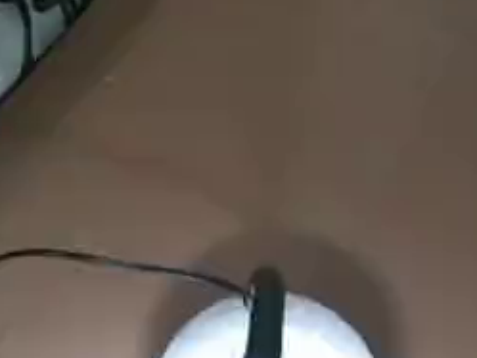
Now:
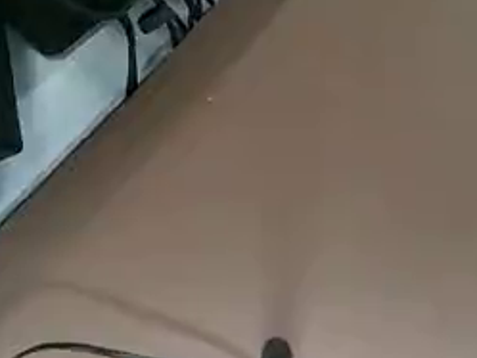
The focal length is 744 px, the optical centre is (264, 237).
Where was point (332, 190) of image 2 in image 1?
[230, 164]
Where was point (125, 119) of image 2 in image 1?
[25, 98]
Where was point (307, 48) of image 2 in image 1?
[198, 31]
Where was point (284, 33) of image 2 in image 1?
[175, 16]
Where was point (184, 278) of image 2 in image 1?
[99, 250]
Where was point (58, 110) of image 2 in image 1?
out of view
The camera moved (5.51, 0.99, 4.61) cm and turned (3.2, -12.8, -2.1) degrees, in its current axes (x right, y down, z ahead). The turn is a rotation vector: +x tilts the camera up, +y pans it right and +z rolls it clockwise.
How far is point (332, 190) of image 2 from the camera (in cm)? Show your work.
Match in image 1: (230, 164)
Lens distortion: small
With the camera's turn undone = (230, 164) rotated by (-3.2, 12.8, 2.1) degrees = (399, 207)
Shift in x = 399 - 332 = 67 px
Pixels from centre = 399 - 264 = 135 px
Depth = (focal length * move right - pixels from centre * move ahead) / shift = (744 * 5.51 - 135 * 4.61) / 67 = (4099.44 - 622.35) / 67 = 3477.09 / 67 = 51.9 cm
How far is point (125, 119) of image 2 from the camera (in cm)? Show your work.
Match in image 1: (25, 98)
Lens distortion: small
With the camera's turn undone = (25, 98) rotated by (-3.2, 12.8, 2.1) degrees = (204, 141)
Shift in x = 204 - 125 = 79 px
Pixels from centre = 204 - 264 = -60 px
Depth = (focal length * move right - pixels from centre * move ahead) / shift = (744 * 5.51 - (-60) * 4.61) / 79 = (4099.44 - (-276.6)) / 79 = 4376.04 / 79 = 55.4 cm
